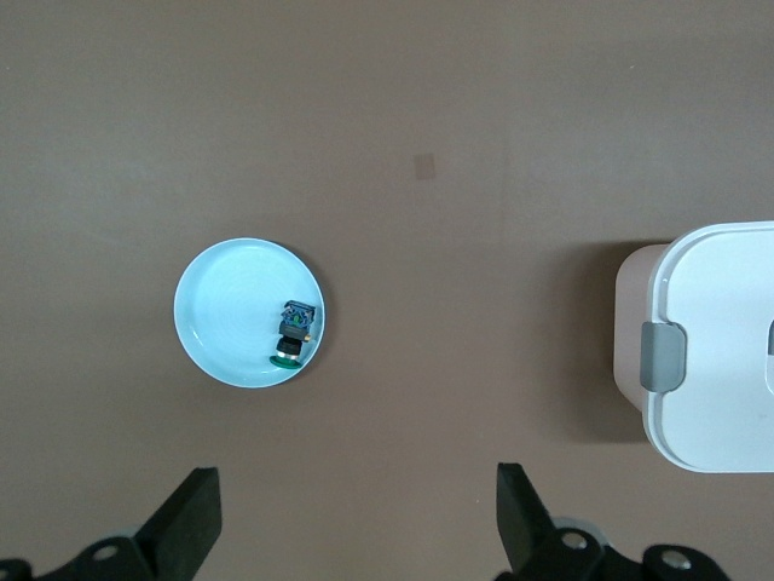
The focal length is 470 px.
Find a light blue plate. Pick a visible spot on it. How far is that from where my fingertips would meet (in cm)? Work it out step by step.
Where the fingertips would meet: at (361, 473), depth ≈ 16.4 cm
Light blue plate: at (235, 289), depth ≈ 57.7 cm
Forward = object depth - fingertip depth = 57.7 - 16.4 = 41.3 cm
Right of the fingertips ≈ -18.1 cm
Down from the fingertips ≈ -7.0 cm
Straight-line distance = sqrt(forward^2 + right^2 + down^2) = sqrt(41.3^2 + (-18.1)^2 + (-7.0)^2) = 45.6 cm
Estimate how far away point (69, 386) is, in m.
0.60
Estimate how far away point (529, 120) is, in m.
0.55
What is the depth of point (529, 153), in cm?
55.0
